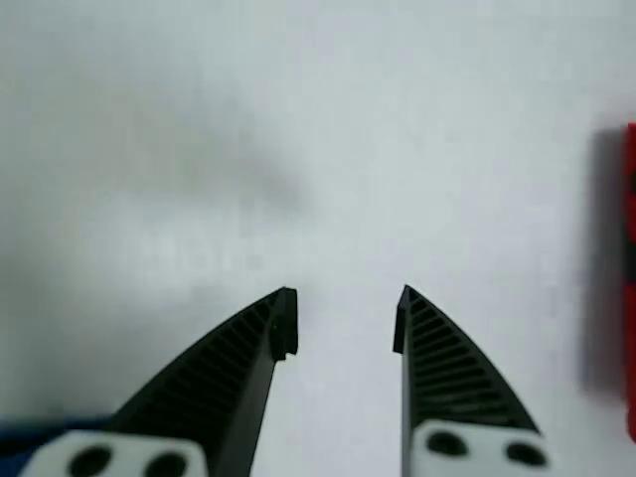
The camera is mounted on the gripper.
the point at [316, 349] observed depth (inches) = 7
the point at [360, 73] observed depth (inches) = 6
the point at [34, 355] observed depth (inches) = 7
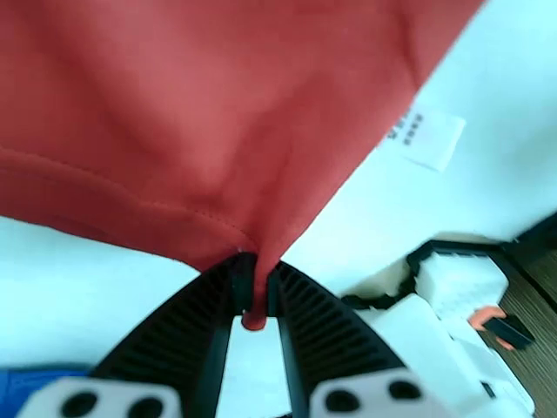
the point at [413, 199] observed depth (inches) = 7
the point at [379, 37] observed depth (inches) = 5
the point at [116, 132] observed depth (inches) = 4
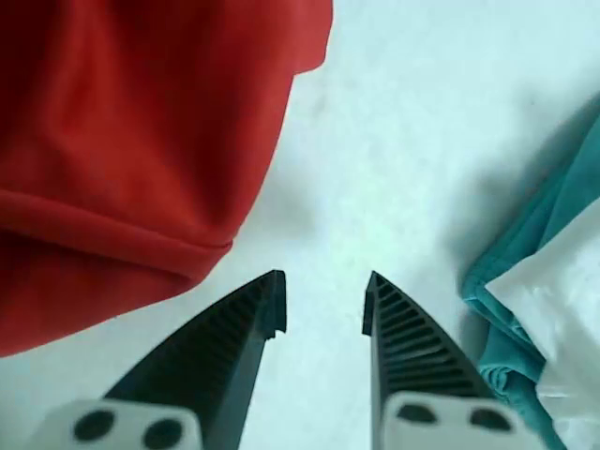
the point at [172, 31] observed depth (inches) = 5
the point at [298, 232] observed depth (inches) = 6
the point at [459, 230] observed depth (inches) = 6
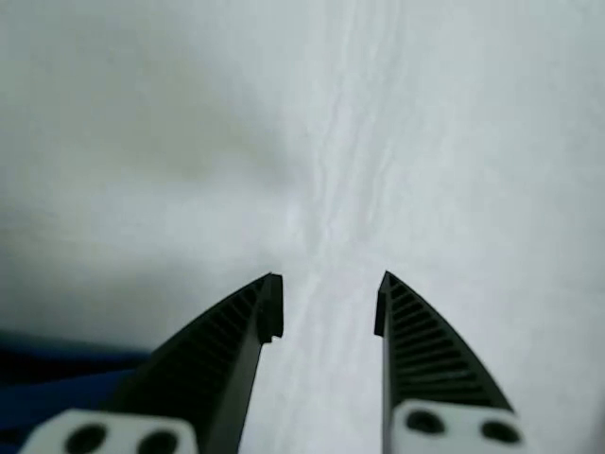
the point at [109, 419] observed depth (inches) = 3
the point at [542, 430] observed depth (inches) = 8
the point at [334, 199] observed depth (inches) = 6
